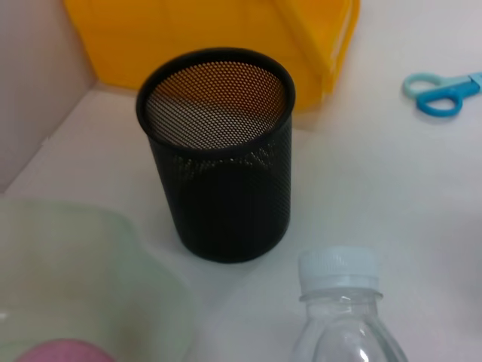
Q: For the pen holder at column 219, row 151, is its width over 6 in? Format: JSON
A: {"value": false}
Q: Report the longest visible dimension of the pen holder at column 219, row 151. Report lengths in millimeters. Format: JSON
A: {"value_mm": 128}
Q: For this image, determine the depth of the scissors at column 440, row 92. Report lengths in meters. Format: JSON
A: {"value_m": 0.366}
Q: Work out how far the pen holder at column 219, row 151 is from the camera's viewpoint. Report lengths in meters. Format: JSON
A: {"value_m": 0.212}
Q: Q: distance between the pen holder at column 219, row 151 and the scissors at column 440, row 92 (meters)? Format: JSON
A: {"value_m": 0.236}
